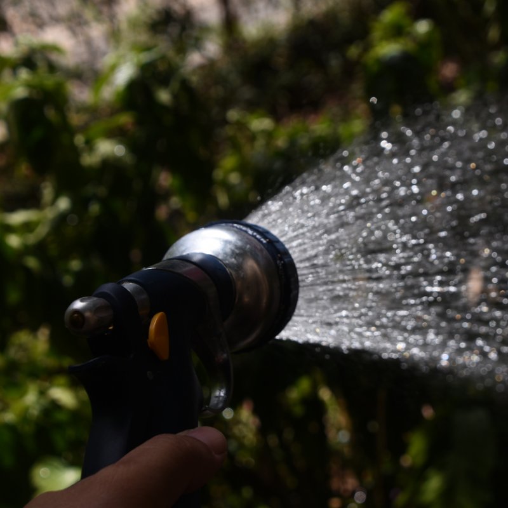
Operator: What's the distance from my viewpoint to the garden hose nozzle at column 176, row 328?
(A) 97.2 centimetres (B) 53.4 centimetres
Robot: (B)
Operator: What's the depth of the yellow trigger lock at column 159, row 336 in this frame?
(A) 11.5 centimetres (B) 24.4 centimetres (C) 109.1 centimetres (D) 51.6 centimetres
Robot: (D)
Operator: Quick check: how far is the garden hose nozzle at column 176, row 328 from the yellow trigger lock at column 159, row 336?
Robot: 1.8 centimetres.
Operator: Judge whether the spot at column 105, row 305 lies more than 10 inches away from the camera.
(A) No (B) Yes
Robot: (B)
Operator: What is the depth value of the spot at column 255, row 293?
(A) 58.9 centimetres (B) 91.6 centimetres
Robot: (A)
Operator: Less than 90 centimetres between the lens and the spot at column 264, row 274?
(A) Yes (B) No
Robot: (A)
